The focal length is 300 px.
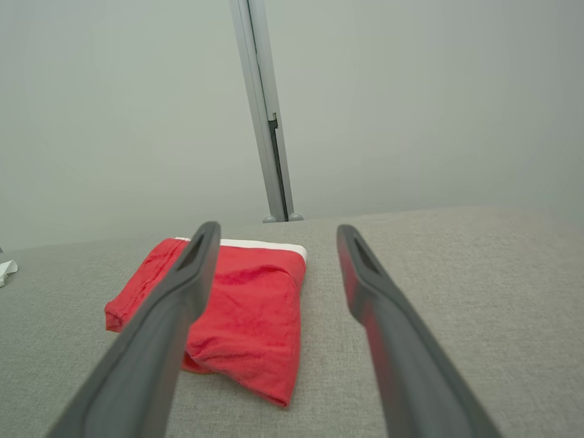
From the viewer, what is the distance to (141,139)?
728mm

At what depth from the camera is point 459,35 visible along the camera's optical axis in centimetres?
57.3

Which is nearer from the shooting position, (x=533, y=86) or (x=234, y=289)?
(x=234, y=289)

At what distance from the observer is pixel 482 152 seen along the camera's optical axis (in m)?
0.665

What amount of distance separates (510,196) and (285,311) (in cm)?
70.6

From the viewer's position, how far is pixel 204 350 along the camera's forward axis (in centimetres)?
20.3

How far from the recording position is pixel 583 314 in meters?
0.244

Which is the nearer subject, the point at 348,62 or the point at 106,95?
the point at 348,62

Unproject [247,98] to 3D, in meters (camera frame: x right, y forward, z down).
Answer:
(-0.100, 0.665, -0.273)

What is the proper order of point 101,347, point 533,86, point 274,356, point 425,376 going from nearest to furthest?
point 425,376 → point 274,356 → point 101,347 → point 533,86

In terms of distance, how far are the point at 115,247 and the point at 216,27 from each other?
0.487m

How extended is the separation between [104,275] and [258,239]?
214mm

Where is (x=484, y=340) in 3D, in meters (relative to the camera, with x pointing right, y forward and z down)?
(0.151, 0.235, 0.095)

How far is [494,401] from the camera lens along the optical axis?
194 mm

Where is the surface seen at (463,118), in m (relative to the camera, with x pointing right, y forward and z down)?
(0.367, 0.640, -0.215)

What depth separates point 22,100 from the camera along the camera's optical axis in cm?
71.0

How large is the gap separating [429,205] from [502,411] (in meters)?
0.600

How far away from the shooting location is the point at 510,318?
0.250m

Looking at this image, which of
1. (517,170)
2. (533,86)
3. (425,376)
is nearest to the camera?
(425,376)

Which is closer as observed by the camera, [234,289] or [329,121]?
[234,289]

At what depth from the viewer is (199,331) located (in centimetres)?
21.6

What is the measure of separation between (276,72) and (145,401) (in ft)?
2.236

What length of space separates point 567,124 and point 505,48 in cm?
21.6
